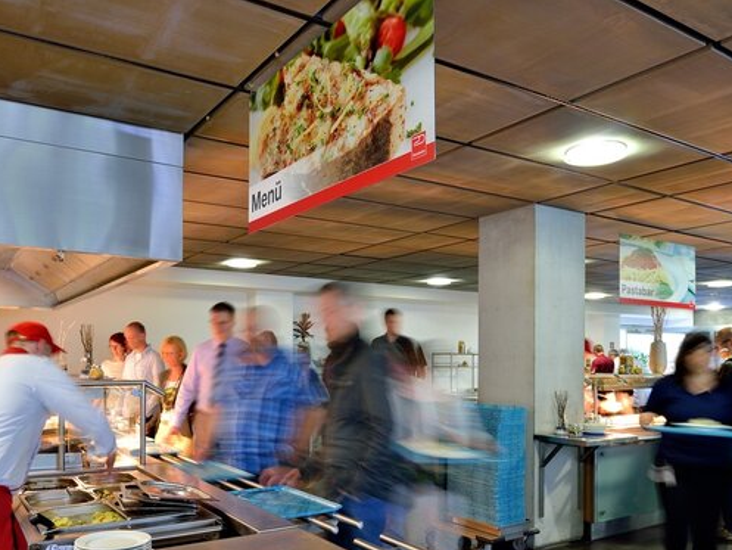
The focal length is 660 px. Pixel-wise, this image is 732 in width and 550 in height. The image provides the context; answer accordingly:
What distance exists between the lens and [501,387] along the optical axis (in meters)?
5.21

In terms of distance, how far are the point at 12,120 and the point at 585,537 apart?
16.2ft

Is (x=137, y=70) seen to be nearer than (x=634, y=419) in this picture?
Yes

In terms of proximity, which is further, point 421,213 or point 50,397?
point 421,213

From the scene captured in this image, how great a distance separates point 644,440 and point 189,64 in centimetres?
464

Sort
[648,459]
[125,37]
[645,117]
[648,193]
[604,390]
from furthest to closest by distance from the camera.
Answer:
[604,390] → [648,459] → [648,193] → [645,117] → [125,37]

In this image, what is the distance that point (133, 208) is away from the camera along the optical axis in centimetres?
301

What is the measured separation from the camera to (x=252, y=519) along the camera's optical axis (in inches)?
83.4

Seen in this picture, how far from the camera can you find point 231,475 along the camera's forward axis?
2.95m

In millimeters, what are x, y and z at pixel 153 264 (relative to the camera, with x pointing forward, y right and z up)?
(3142, -1032, 50)

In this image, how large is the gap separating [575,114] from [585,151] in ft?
1.77

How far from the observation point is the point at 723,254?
7.15 meters

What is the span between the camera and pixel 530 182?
4.31 metres

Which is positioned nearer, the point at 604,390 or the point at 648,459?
the point at 648,459

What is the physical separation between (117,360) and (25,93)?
4.48 meters

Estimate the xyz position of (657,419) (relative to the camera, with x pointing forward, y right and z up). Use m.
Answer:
(6.65, 2.89, -1.43)

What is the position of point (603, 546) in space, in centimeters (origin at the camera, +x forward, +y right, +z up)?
(511, 181, -208)

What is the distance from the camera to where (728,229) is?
5803 millimetres

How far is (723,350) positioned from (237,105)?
458cm

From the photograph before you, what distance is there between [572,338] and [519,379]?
566mm

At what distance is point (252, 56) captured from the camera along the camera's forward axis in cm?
238

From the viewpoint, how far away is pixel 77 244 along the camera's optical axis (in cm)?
284

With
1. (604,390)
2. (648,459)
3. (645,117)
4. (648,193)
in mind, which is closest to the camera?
(645,117)
